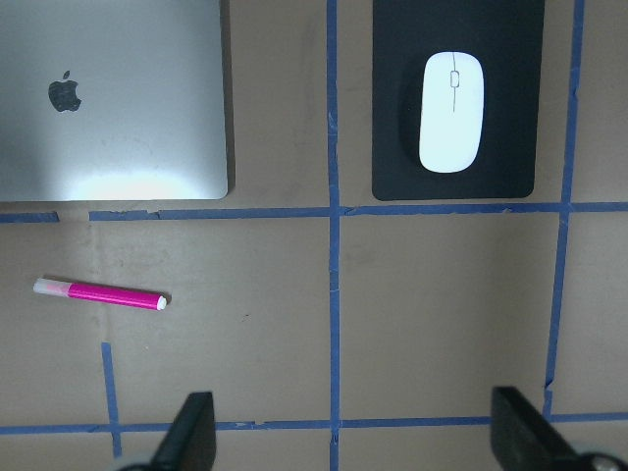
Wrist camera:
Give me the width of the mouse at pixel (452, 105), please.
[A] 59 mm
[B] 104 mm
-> A
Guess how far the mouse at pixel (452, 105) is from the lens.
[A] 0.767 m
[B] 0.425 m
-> B
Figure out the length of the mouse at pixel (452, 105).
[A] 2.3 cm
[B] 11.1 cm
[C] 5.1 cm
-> B
